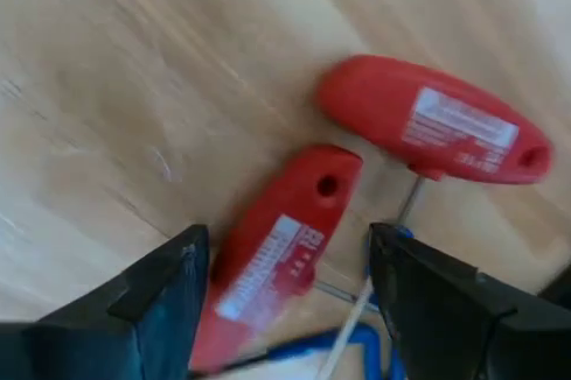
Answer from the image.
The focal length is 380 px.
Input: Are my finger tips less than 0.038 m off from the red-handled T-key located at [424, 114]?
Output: No.
